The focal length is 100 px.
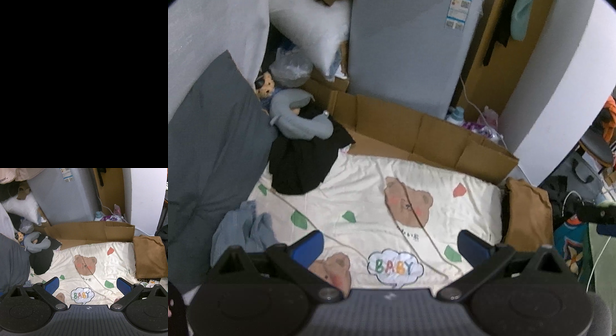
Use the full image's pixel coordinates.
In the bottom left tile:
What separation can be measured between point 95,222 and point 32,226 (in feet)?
2.013

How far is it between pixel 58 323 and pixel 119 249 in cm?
75.9

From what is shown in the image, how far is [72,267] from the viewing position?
30.85 inches

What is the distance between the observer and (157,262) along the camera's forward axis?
509mm

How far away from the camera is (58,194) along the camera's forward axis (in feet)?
2.079

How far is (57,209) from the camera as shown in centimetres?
76.4

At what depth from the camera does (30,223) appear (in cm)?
82.3

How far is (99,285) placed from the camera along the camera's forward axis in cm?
64.0

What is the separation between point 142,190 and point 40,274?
102.2cm

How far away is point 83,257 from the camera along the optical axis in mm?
809

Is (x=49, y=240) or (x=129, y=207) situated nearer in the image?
(x=129, y=207)

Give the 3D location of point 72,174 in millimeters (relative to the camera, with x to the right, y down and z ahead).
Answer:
(-82, -517, 487)

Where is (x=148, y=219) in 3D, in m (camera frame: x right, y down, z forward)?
(0.454, -0.239, 0.545)

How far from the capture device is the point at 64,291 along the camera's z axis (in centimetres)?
68.0

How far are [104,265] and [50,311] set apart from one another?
69.3cm

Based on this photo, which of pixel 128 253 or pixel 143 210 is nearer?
pixel 143 210

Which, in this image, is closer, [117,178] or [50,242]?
[117,178]

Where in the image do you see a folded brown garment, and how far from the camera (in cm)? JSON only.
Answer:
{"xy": [150, 257], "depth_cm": 53.2}
